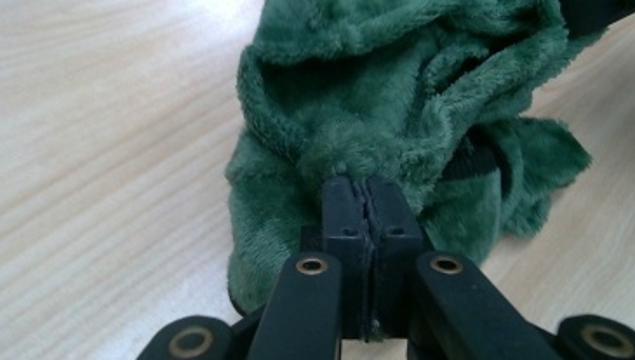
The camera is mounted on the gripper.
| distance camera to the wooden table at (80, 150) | 7.1 inches |
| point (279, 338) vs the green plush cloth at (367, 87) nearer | point (279, 338) |
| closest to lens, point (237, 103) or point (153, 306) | point (153, 306) |
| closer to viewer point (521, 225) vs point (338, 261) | point (338, 261) |
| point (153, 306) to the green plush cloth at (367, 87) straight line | 4.7 inches |
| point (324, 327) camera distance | 2.2 inches |
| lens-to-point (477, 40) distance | 5.2 inches |
